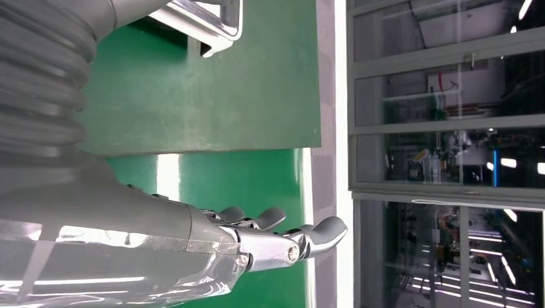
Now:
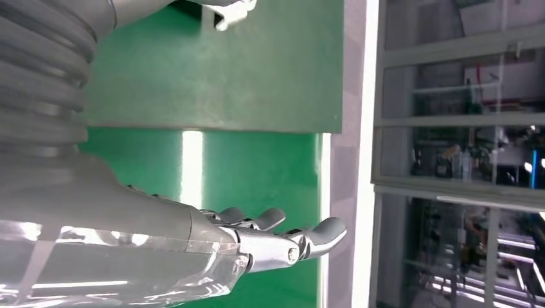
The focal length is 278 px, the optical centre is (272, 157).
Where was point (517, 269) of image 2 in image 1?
[487, 263]
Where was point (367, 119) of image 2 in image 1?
[341, 128]
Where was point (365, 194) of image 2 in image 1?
[344, 201]
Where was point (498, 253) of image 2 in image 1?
[470, 250]
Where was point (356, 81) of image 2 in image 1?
[329, 92]
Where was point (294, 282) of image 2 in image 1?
[283, 294]
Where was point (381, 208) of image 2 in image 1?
[360, 213]
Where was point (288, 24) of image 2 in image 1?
[266, 46]
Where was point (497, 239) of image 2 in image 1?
[468, 236]
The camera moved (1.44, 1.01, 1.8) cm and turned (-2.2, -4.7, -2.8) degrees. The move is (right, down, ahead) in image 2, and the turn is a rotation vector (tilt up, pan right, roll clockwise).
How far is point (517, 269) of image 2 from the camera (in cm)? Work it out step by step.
In image 1: (487, 263)
Lens distortion: small
Corrected for the turn = (487, 263) rotated by (2.2, 4.7, 2.8) degrees = (517, 269)
Shift in x = 517 - 517 = 0 px, too small to triangulate
Depth by eye ~ 233.2 cm
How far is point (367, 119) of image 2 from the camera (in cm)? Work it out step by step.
In image 1: (341, 128)
Lens distortion: small
Corrected for the turn = (341, 128) rotated by (2.2, 4.7, 2.8) degrees = (368, 120)
Shift in x = 368 - 367 = 1 px, too small to triangulate
Depth by eye ~ 263.3 cm
